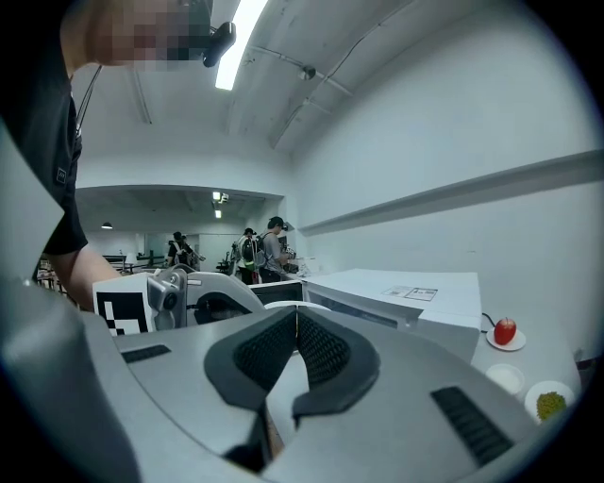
In terms of distance to the camera, which is greater: point [185, 205] or point [299, 158]?
point [185, 205]
Let me know the depth of point [267, 113]. Round it. Say it as you would aloud.
one hundred ninety-four centimetres
camera to point [302, 220] distance pls
Round it. Say it as you would aloud.
two hundred fifty-three centimetres
What's the camera depth reading for point [238, 145]? Round it. Say it as you would aloud.
two hundred twenty-eight centimetres
what depth is point [284, 237] at
Round it. Say it as you would aloud.
two hundred ninety-three centimetres
Estimate how far point [284, 237] lies from point [241, 140] in the physical scene. Round it. Say it as you would aloud.
two hundred twelve centimetres
Estimate the camera's range to point [241, 140]. Round it. Say it as you would aloud.
two hundred thirty-one centimetres
